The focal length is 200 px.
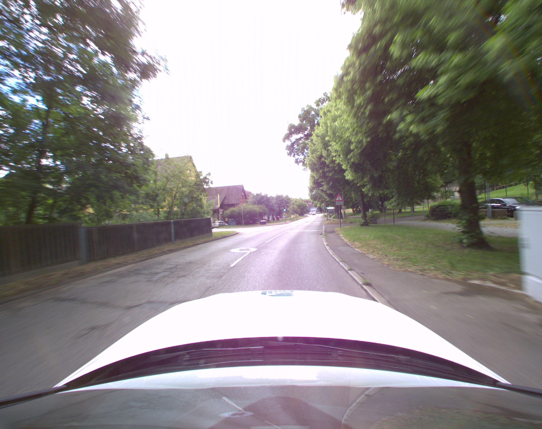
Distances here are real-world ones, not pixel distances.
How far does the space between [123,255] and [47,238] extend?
2181mm

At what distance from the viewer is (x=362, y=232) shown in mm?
12896

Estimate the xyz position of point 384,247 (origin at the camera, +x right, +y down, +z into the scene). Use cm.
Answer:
(395, 123, 734)

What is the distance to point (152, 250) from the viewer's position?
8.03 m

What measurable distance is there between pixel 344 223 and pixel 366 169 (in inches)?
740

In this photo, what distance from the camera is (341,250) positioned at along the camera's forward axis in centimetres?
797

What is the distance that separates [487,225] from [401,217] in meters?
13.1

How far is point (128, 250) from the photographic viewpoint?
22.7 feet

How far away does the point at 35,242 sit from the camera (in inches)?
177

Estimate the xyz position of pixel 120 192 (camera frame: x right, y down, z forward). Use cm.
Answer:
(-638, -85, 841)

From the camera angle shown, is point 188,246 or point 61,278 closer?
point 61,278

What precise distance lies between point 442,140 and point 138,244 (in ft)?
30.5

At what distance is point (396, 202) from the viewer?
9.15 m

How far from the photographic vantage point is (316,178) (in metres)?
15.0

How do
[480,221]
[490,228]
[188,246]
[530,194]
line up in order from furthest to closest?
[480,221], [490,228], [188,246], [530,194]

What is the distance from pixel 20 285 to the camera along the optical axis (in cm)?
402

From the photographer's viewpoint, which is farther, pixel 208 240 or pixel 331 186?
pixel 331 186

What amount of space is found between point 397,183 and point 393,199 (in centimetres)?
112

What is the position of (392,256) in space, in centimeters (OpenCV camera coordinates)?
(345, 124, 595)

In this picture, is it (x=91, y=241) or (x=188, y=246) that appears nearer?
(x=91, y=241)

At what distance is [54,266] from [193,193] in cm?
1070

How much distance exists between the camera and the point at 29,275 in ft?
14.4

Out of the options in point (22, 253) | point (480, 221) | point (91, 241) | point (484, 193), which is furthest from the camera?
point (480, 221)
